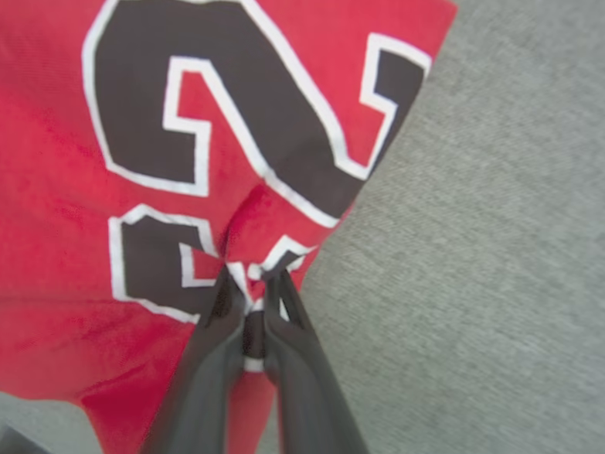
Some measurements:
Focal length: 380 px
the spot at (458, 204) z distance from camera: 119 millimetres.
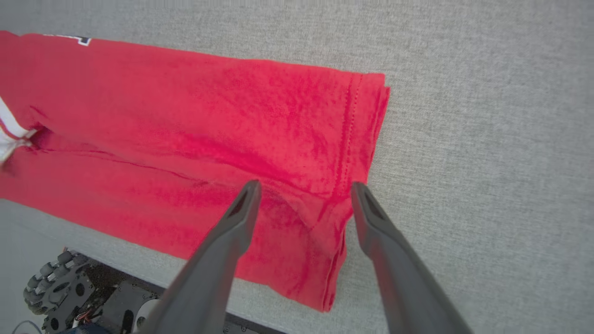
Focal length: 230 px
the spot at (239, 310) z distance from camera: 165 millimetres.
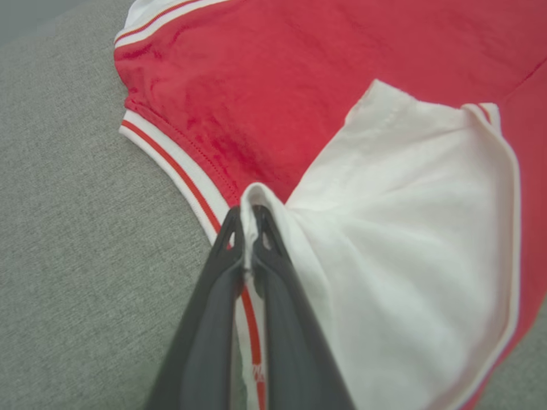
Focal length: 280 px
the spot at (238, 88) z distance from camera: 157 millimetres.
